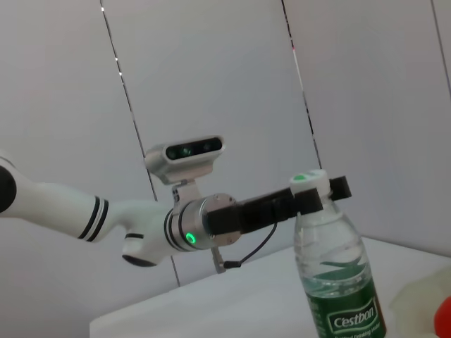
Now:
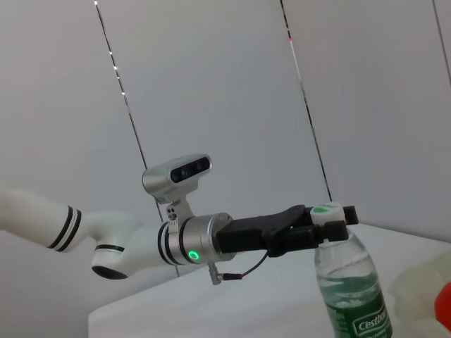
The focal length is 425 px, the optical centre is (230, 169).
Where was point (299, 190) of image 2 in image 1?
hidden
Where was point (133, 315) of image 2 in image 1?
[135, 324]
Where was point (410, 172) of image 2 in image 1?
[412, 187]
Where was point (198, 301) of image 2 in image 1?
[200, 311]
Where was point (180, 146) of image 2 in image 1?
hidden
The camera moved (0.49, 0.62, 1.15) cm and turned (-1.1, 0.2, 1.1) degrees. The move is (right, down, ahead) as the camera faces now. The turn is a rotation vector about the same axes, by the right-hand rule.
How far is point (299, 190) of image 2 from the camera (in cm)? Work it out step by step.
In image 1: hidden, so can't triangulate
Depth ≈ 102.8 cm
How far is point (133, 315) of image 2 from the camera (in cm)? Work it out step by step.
In image 1: (135, 324)
Lens distortion: small
With the camera's turn undone = (135, 324) rotated by (1.1, -0.2, -1.1) degrees = (137, 317)
Shift in x = 137 - 133 = 4 px, too small to triangulate
Depth ≈ 79.0 cm
